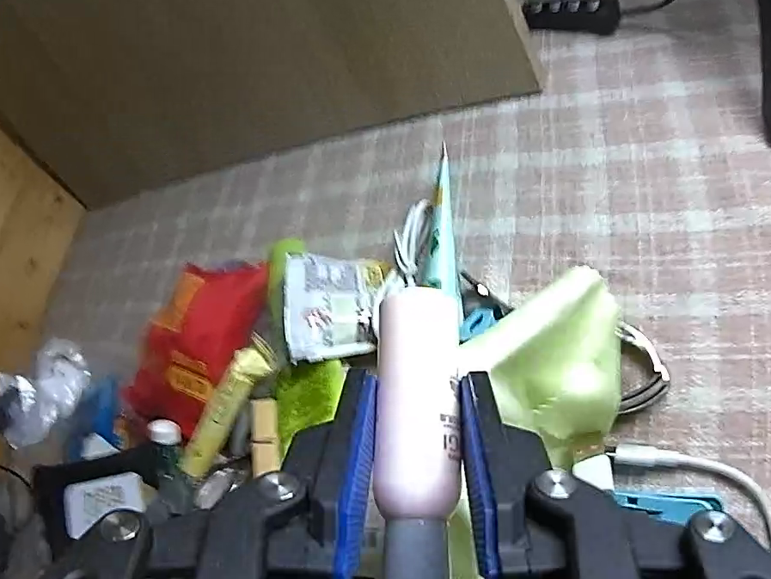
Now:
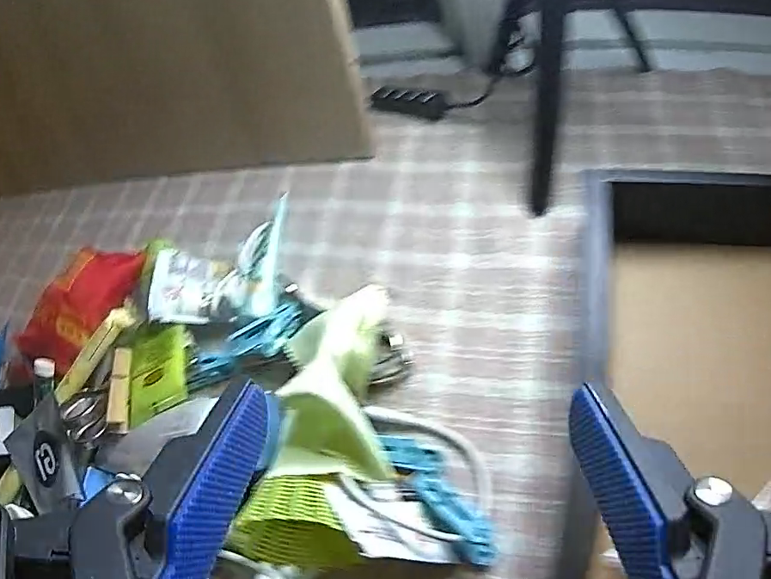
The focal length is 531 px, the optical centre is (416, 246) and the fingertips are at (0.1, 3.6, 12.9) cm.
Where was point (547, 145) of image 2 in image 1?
out of view
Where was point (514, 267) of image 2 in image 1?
[768, 223]
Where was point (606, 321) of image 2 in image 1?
out of view
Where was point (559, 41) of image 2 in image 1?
out of view
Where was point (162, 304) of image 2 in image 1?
[306, 334]
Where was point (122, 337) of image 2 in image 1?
[259, 388]
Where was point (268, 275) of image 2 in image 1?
[446, 273]
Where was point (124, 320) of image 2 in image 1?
[257, 366]
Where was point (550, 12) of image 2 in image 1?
out of view
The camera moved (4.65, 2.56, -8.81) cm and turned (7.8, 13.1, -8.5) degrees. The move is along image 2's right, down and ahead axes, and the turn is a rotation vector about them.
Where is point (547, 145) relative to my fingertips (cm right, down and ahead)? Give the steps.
In image 1: out of view, so can't triangulate
Estimated depth ≈ 31.2 cm
Right of the camera ≈ 8.0 cm
Down from the camera ≈ -6.1 cm
Offset = (right, down, depth) - fingertips = (8.0, -6.1, 31.2) - (0.1, 3.6, 12.9) = (7.9, -9.7, 18.3) cm
Between the fingers? no
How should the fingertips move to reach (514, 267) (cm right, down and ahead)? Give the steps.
In image 1: (768, 223)
Lens distortion: too large to triangulate
Estimated depth ≈ 30.9 cm
Right of the camera = (x - centre x) × depth / focal length = (514 - 416) × 30.9 / 531 = 5.7 cm
Down from the camera = (y - centre y) × depth / focal length = (267 - 246) × 30.9 / 531 = 1.2 cm
Offset = (right, down, depth) - fingertips = (5.7, 1.2, 30.9) - (0.1, 3.6, 12.9) = (5.6, -2.4, 18.0) cm
Between the fingers? no
